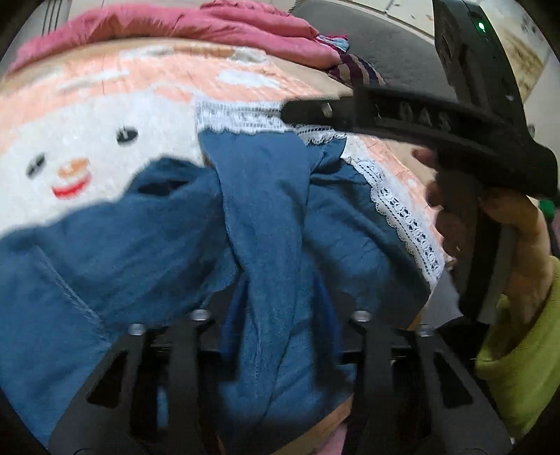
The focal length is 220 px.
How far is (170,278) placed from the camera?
0.321 ft

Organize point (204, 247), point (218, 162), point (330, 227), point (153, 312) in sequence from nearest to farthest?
1. point (153, 312)
2. point (204, 247)
3. point (218, 162)
4. point (330, 227)

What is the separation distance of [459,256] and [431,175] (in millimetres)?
501

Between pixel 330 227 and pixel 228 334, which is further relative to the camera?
pixel 330 227

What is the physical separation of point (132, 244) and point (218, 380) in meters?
0.083

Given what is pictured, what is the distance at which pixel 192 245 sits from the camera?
113mm

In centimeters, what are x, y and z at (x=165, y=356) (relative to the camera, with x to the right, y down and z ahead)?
(-4.2, 4.9, 6.0)

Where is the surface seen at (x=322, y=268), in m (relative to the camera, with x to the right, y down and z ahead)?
(0.031, 0.033, 0.152)

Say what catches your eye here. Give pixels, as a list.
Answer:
- lime-green sleeve (521, 356)
- green light (481, 25)

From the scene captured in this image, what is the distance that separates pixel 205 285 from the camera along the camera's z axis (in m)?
0.111

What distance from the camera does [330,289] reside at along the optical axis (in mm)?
100

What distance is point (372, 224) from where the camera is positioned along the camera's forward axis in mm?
195

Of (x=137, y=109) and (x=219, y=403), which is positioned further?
(x=137, y=109)

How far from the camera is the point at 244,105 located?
24.6 centimetres

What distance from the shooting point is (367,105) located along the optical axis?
7.0 cm

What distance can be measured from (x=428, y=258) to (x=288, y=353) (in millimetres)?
206

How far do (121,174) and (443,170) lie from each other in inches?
9.54

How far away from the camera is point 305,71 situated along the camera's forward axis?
26.65 inches
